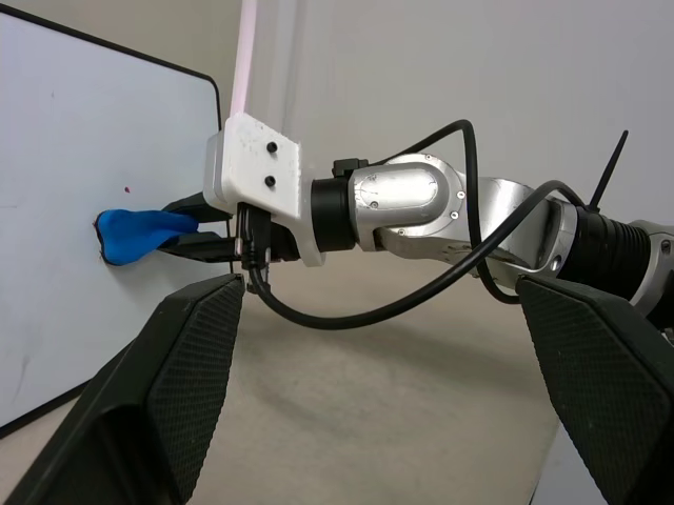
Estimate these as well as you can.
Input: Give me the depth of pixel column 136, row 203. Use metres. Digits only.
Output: 0.275
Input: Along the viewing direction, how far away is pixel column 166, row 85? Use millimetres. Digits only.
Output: 293
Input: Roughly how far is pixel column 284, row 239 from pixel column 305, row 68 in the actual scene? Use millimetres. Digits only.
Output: 715
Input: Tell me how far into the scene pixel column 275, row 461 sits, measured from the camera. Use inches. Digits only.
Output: 9.5
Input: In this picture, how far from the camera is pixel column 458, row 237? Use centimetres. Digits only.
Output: 23.6
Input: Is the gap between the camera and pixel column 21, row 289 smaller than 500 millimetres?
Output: yes
